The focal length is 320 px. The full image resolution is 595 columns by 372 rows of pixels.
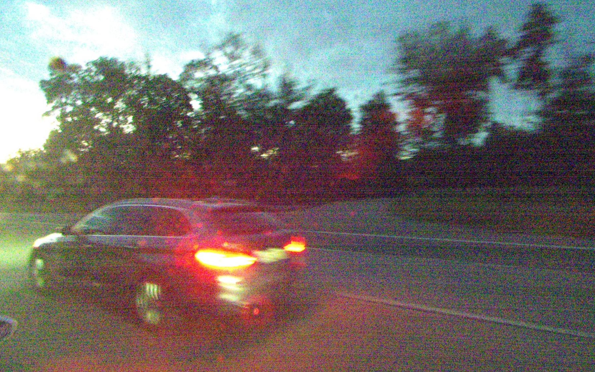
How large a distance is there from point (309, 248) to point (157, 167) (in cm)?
5114

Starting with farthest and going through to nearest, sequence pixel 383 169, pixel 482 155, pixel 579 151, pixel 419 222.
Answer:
pixel 482 155
pixel 383 169
pixel 579 151
pixel 419 222

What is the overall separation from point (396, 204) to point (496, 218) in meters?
9.73

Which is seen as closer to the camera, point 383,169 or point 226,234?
point 226,234

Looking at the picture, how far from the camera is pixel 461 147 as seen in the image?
2365 inches

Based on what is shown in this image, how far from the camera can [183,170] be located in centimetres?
6146

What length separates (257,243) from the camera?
3.23 m

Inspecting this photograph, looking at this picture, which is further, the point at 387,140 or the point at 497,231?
the point at 387,140

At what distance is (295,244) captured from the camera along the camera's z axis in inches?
115

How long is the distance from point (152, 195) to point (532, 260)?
1883 inches

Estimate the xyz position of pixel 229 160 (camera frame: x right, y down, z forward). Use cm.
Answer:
(-981, -350, 4740)

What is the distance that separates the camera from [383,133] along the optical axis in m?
57.6

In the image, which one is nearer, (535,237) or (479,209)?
(535,237)

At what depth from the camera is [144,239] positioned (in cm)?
421

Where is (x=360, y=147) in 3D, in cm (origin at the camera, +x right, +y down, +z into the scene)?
(1230, -727, 6307)

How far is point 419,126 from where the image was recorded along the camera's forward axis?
79599 millimetres

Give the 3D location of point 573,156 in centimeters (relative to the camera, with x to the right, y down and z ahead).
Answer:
(3580, -367, 4137)

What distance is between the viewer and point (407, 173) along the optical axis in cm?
5216

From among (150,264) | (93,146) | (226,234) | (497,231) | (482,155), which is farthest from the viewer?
(93,146)

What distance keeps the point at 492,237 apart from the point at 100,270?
1309cm

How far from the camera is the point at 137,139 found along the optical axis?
4834cm

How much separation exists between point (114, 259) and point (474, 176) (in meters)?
58.6

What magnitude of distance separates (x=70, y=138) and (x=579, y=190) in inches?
3574
